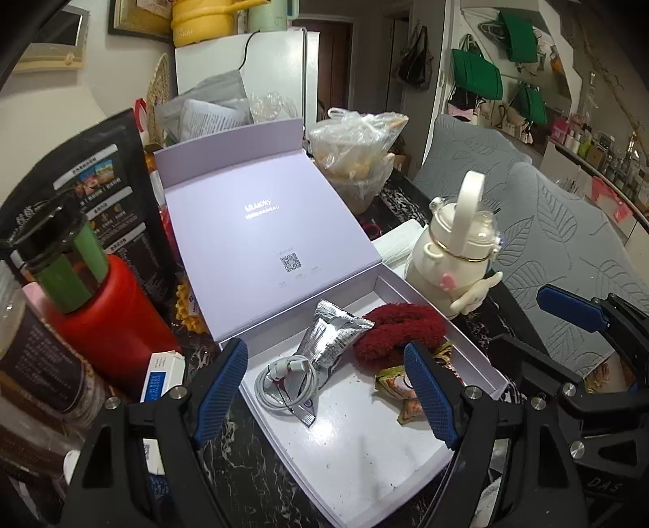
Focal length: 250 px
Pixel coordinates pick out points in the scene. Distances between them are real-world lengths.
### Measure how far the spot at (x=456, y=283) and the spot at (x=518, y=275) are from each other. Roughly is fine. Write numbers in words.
three hundred six millimetres

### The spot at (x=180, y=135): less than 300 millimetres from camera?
no

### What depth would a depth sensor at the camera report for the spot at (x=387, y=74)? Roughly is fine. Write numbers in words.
two thousand one hundred forty millimetres

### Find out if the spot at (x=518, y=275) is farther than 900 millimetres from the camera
no

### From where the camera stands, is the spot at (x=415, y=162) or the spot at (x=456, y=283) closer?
the spot at (x=456, y=283)

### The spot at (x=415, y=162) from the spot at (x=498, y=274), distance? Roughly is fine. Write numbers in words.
two thousand eighty-three millimetres

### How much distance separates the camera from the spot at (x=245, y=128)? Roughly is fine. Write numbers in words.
two hundred eighty-six millimetres

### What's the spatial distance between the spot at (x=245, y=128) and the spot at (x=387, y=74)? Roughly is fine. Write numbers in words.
two thousand nine hundred forty-five millimetres

